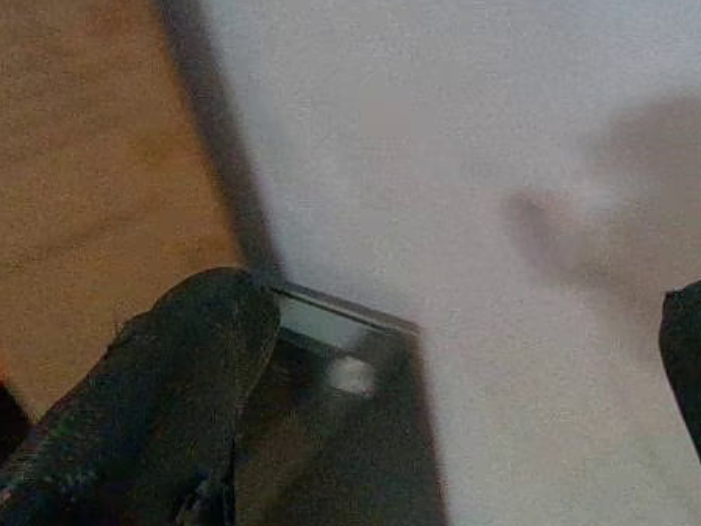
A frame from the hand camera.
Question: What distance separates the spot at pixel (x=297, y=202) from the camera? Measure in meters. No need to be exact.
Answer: Roughly 0.49 meters from the viewpoint.

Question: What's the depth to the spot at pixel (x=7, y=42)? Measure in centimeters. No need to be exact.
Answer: Estimated at 34 centimeters.

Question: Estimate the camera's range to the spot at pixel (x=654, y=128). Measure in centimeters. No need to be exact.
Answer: About 29 centimeters from the camera.

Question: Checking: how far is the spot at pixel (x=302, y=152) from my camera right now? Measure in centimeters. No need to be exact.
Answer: The spot at pixel (x=302, y=152) sits about 46 centimeters away.

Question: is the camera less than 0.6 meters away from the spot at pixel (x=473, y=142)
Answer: yes

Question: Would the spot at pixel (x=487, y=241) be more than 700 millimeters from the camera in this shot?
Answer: no

